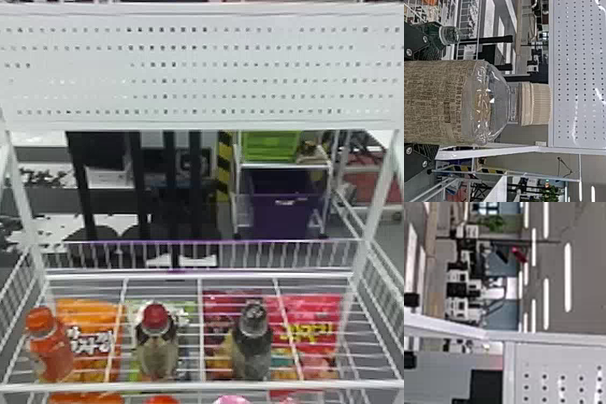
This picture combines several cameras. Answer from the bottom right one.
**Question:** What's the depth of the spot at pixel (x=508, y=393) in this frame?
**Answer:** About 20.3 inches.

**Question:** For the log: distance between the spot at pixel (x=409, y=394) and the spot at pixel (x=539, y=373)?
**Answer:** About 59.4 inches.

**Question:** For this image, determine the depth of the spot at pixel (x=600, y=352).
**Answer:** About 21.1 inches.

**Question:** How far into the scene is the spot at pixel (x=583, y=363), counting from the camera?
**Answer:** About 20.9 inches.

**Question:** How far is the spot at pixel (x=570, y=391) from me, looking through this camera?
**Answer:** About 20.6 inches.

